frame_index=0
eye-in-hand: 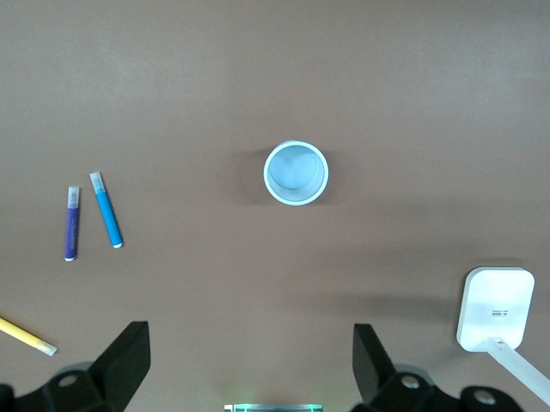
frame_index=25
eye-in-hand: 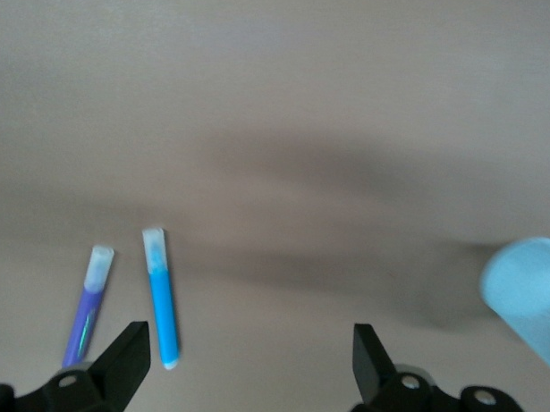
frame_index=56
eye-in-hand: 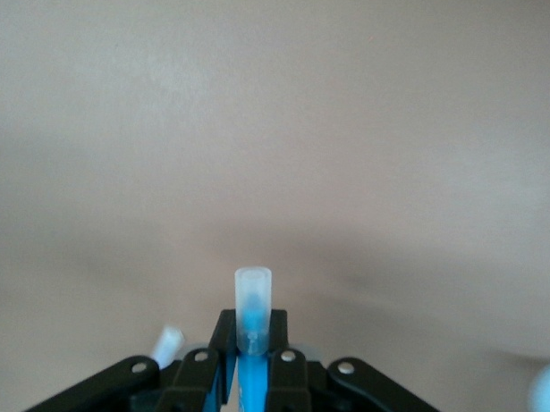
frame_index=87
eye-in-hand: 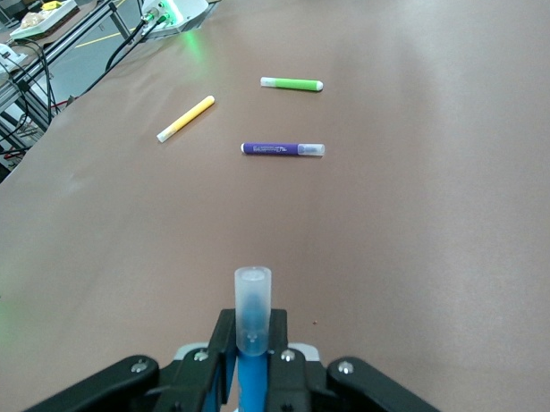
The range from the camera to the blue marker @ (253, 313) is 14 cm.
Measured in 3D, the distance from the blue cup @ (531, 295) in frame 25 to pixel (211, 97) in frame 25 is 29 cm.
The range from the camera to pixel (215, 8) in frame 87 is 105 cm.
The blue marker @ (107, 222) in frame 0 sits 59 cm from the camera.
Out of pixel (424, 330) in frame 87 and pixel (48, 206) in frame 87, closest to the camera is pixel (424, 330) in frame 87.
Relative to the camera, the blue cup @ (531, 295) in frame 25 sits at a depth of 27 cm.
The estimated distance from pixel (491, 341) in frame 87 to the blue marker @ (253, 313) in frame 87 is 23 cm.
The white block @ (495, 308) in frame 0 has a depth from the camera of 61 cm.
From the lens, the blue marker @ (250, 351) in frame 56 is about 14 cm away.
